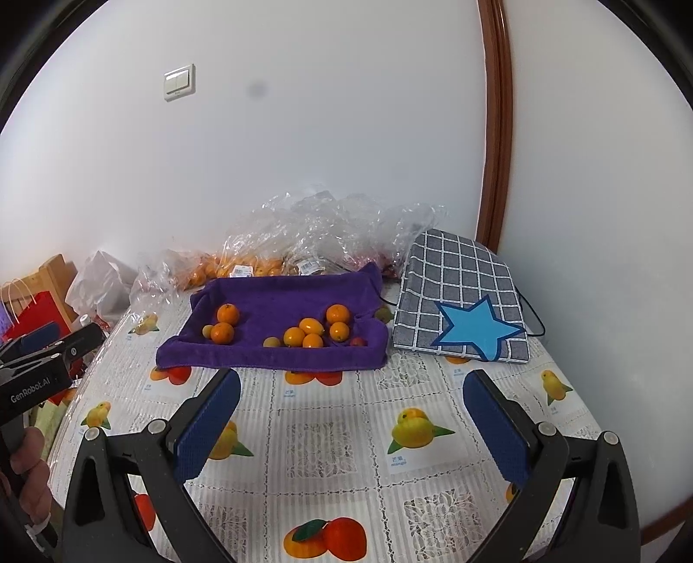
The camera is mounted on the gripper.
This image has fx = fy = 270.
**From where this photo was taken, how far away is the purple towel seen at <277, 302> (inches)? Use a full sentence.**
The purple towel seen at <277, 302> is at a depth of 20.3 in.

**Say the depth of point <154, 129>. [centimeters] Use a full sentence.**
The depth of point <154, 129> is 44.9 cm.

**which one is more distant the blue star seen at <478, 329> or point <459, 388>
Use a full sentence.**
Measured from the camera, the farther of the blue star seen at <478, 329> and point <459, 388> is the blue star seen at <478, 329>.

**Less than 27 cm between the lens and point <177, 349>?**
Nope

